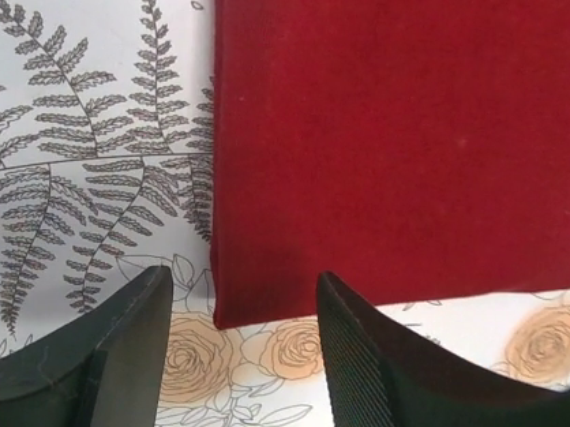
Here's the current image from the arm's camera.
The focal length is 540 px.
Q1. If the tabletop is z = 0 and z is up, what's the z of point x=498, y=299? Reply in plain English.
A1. It's 0.0 inches up.

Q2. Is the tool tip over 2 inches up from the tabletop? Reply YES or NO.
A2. NO

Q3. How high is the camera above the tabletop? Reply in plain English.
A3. The camera is at 5.8 inches.

